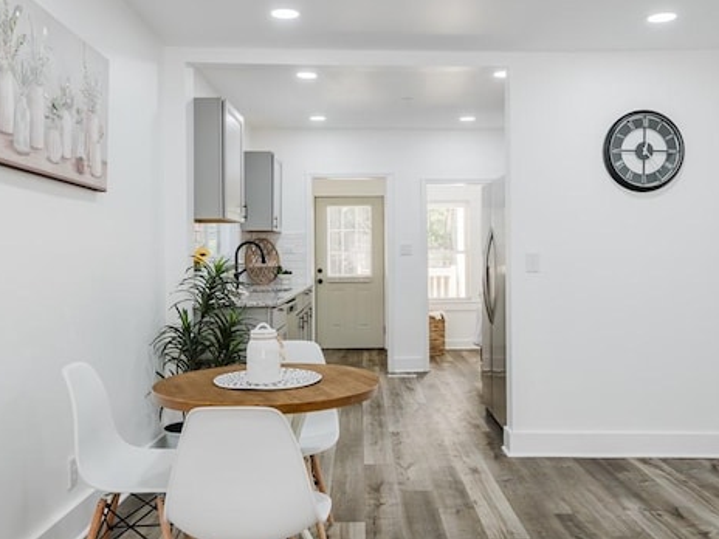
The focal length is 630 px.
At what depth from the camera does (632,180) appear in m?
4.01

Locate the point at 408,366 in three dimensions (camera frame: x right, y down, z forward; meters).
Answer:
(0.50, 1.00, 6.57)

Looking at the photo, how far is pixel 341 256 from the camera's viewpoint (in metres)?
8.26

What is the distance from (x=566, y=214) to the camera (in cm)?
404

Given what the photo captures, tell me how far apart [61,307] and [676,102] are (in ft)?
12.2

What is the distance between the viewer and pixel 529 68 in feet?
13.2

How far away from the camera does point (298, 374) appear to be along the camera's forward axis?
7.99 ft

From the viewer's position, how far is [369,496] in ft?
10.6

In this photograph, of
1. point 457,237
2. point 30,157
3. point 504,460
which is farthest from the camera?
point 457,237

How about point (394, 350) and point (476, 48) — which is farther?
point (394, 350)

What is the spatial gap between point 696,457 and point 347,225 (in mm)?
5096

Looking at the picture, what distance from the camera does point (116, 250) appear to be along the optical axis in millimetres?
3021

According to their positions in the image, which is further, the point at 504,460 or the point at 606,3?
the point at 504,460

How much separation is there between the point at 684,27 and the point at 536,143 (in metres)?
0.98

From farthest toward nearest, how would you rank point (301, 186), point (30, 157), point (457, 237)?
point (457, 237) > point (301, 186) > point (30, 157)

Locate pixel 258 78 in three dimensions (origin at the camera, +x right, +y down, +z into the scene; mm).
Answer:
(-741, -1393, 4541)

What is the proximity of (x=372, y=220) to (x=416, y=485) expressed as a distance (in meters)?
5.16

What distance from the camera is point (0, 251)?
2013mm

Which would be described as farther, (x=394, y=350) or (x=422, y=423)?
(x=394, y=350)

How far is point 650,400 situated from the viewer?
406cm

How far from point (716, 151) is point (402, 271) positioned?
3.15m

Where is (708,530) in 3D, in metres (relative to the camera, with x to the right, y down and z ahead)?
(1.55, 1.16, 2.89)

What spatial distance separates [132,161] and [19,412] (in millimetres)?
1531
